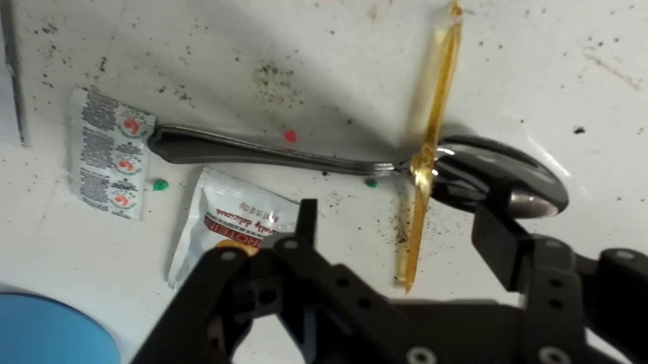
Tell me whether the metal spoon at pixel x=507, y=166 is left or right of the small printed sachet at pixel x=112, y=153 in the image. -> right
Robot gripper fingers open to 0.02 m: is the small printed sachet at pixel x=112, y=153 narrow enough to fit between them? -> no
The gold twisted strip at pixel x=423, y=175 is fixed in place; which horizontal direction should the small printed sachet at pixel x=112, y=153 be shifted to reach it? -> right
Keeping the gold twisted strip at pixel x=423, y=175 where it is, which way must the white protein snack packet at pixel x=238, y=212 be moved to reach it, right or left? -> right
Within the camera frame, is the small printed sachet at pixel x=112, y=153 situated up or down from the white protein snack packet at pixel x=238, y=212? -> up
